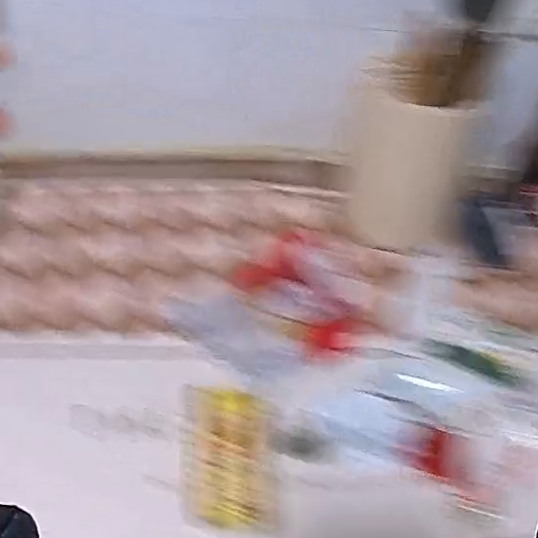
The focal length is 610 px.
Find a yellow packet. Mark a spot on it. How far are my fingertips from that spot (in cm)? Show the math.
Where the fingertips would meet: at (279, 475), depth ≈ 13.1 cm
Yellow packet: at (230, 471), depth ≈ 50.8 cm
Ahead = object depth - fingertip depth = 50.8 - 13.1 = 37.7 cm
Right of the fingertips ≈ -4.4 cm
Down from the fingertips ≈ 9.7 cm
Distance = √(ahead² + right² + down²) = √(37.7² + (-4.4)² + 9.7²) = 39.2 cm
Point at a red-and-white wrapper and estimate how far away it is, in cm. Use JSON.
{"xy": [303, 296], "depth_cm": 65.8}
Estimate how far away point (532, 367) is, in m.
0.612
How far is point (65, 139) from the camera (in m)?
0.748
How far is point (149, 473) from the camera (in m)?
0.498
